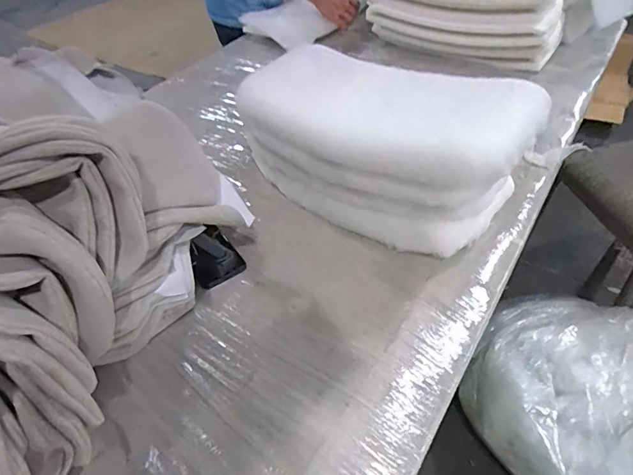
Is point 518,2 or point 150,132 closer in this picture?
point 150,132

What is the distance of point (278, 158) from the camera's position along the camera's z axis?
2.731 ft

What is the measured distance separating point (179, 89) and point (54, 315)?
95.5 cm

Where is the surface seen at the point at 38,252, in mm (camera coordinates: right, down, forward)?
(-242, 13, 397)

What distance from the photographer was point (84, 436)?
49.2cm

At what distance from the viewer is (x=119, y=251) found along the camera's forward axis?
472mm

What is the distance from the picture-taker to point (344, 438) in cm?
54.9

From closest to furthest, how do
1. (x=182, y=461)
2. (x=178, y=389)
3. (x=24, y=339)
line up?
(x=24, y=339) < (x=182, y=461) < (x=178, y=389)

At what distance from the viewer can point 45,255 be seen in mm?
399

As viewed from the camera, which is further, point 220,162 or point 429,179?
point 220,162

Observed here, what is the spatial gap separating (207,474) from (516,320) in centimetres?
99.2

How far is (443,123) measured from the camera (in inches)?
25.44

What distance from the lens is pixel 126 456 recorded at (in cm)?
55.2

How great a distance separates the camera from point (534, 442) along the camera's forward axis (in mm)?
1038

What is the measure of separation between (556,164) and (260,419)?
2.440 ft

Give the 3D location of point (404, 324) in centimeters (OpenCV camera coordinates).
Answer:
(12.7, 12.5, 65.8)

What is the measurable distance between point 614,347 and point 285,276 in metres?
0.890

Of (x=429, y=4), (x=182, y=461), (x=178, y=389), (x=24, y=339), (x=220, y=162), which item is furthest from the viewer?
(x=429, y=4)

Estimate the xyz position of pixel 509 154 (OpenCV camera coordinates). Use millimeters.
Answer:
(238, -102, 562)

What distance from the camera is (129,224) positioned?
0.461 metres

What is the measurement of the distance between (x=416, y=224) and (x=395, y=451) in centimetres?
31.9

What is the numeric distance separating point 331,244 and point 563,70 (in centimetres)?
80.9
